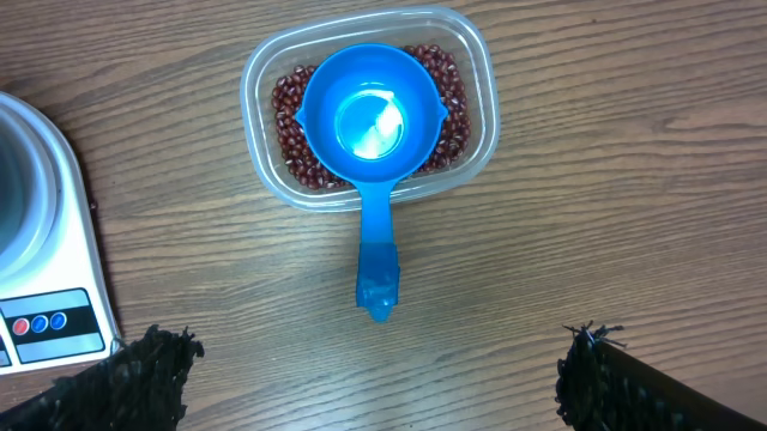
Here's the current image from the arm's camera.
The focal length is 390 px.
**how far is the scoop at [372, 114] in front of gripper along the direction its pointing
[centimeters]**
20.8 cm

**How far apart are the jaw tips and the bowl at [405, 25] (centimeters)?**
21.3 cm

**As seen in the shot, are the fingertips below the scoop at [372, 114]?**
yep

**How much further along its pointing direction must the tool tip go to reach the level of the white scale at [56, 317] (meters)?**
0.164 m

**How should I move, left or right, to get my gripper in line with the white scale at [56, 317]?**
left

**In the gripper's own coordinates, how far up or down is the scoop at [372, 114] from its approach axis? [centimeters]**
2.1 cm up

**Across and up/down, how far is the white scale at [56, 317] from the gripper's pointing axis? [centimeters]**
25.1 cm left, 12.6 cm down

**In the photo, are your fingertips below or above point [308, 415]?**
above

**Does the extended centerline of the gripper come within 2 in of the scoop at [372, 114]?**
yep

